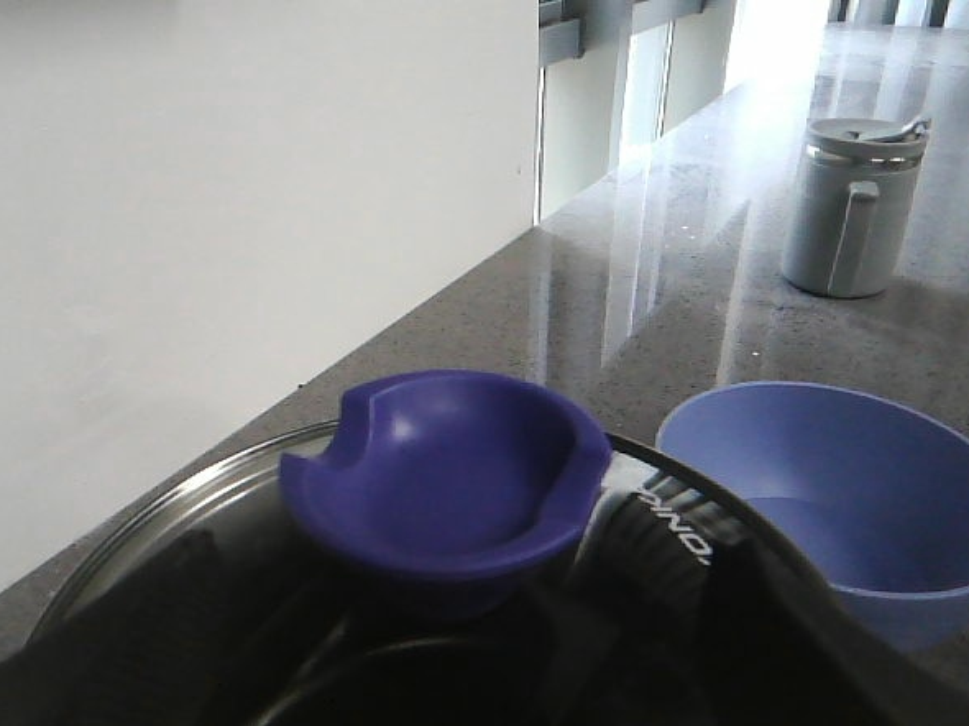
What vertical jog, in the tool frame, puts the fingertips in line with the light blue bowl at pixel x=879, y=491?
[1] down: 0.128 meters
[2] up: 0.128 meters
[1] down: 0.128 meters
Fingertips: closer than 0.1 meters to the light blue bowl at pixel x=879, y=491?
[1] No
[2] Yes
[1] No
